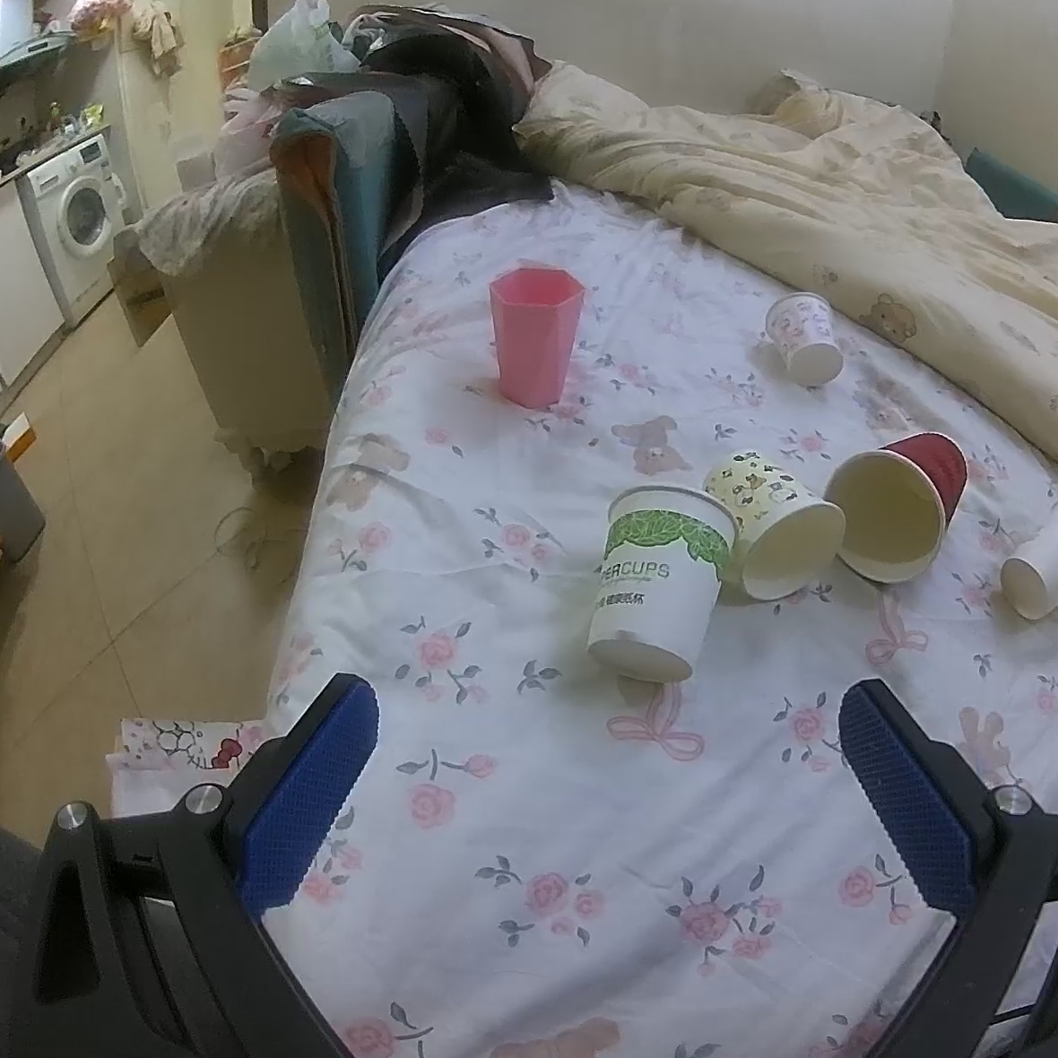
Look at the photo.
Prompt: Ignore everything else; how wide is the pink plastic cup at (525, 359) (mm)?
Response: ~57 millimeters.

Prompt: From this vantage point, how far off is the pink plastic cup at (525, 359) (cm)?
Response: ~38.6 centimeters.

